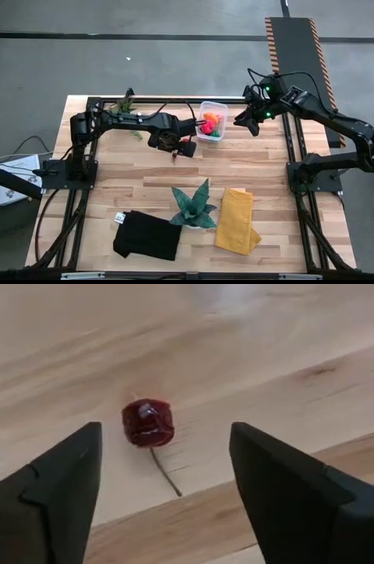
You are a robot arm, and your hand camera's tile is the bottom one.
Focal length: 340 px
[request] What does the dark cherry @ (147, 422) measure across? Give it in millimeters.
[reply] 19mm
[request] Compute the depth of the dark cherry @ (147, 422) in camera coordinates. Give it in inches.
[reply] 5.0in
